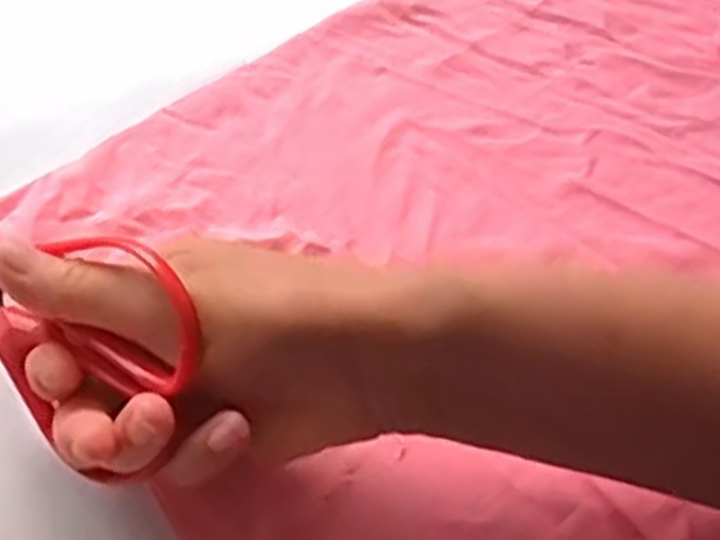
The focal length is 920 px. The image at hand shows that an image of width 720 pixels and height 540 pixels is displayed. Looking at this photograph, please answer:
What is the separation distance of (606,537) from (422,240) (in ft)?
0.439

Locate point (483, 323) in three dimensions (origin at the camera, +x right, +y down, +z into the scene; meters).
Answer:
(0.036, 0.015, 0.276)

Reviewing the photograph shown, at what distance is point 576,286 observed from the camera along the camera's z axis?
280 millimetres

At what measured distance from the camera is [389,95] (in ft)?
1.482

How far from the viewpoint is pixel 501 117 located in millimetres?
449

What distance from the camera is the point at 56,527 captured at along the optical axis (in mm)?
306

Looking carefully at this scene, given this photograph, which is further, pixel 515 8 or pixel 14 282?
pixel 515 8

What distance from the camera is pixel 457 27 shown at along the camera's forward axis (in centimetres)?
48.7

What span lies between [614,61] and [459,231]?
6.30 inches

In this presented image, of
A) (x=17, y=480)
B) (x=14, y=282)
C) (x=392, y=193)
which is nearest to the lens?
(x=14, y=282)

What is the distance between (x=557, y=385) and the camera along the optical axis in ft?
0.934

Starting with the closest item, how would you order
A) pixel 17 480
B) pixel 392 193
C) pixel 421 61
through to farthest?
pixel 17 480 < pixel 392 193 < pixel 421 61

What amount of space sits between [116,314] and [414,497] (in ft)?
0.403

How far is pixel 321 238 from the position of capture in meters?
0.391

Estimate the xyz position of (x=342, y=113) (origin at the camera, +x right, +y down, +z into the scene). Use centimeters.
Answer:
(-0.9, -7.7, 44.2)

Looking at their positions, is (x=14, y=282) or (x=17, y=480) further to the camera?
(x=17, y=480)

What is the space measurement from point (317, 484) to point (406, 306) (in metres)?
0.086

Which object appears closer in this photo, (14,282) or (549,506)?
(14,282)

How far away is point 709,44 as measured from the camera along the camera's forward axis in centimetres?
50.1

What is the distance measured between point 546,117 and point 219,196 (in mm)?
168

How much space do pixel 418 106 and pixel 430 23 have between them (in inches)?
2.76

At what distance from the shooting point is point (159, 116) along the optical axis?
429 mm

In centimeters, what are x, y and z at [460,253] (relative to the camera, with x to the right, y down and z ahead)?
(4.2, -0.8, 38.8)
